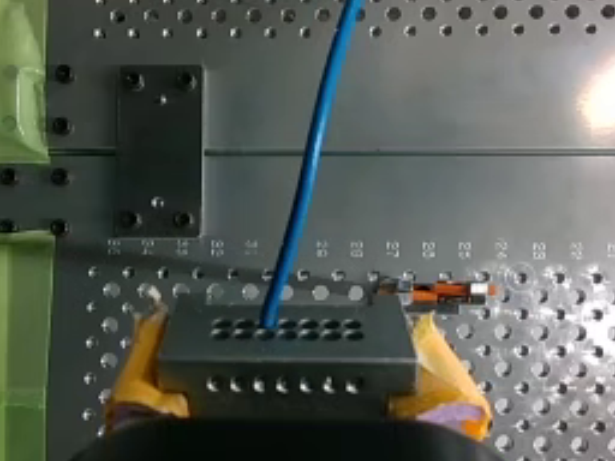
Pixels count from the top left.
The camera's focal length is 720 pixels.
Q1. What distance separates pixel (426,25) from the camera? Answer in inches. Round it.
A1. Looks like 16 inches.

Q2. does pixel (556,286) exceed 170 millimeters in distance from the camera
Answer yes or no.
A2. yes

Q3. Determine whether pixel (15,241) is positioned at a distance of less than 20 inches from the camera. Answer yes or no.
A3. yes

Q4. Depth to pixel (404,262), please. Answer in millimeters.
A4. Estimated at 408 millimeters.

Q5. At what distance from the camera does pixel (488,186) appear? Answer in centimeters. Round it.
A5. I'd estimate 41 centimeters.

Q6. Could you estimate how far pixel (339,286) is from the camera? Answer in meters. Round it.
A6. 0.41 meters from the camera.

